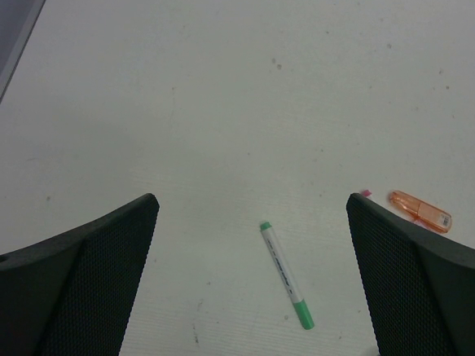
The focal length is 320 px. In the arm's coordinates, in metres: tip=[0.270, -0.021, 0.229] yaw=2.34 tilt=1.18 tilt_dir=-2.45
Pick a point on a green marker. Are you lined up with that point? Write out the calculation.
Green marker: at (269, 234)
Spot straight below the gripper: (221, 248)
Gap right in the image ~ 0.053 m
Gap up in the image ~ 0.016 m
Image right, in the arm's axes = (cos(yaw), sin(yaw)) = (cos(2.34), sin(2.34)) = (-0.696, 0.718)
Image up, in the arm's axes = (-sin(yaw), cos(yaw)) = (-0.718, -0.696)
Move = gap right * image right + gap up * image up = 0.053 * (-0.696, 0.718) + 0.016 * (-0.718, -0.696) = (-0.048, 0.027) m
New position = tip + move = (0.270, -0.021) + (-0.048, 0.027) = (0.222, 0.006) m
Length of the move = sqrt((-0.048)**2 + 0.027**2) = 0.055 m
Lined up (within 0.02 m)? 0.055 >= 0.02, so no
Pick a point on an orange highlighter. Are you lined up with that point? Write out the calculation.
Orange highlighter: at (437, 219)
Spot straight below the gripper: (221, 248)
Gap right in the image ~ 0.267 m
Gap up in the image ~ 0.037 m
Image right, in the arm's axes = (cos(yaw), sin(yaw)) = (cos(2.34), sin(2.34)) = (-0.696, 0.718)
Image up, in the arm's axes = (-sin(yaw), cos(yaw)) = (-0.718, -0.696)
Move = gap right * image right + gap up * image up = 0.267 * (-0.696, 0.718) + 0.037 * (-0.718, -0.696) = (-0.212, 0.166) m
New position = tip + move = (0.270, -0.021) + (-0.212, 0.166) = (0.058, 0.145) m
Length of the move = sqrt((-0.212)**2 + 0.166**2) = 0.269 m
Lined up (within 0.02 m)? 0.269 >= 0.02, so no
